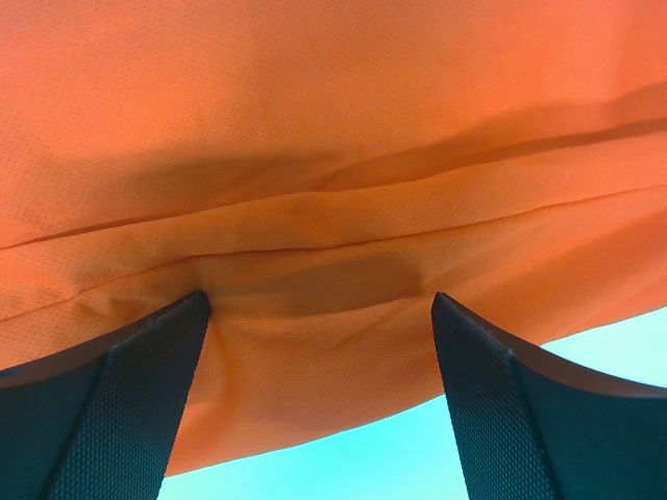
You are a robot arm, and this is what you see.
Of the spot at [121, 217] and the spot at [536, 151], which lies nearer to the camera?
the spot at [121, 217]
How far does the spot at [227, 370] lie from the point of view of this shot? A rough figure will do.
about 0.15 m
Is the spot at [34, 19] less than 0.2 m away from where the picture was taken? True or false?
true
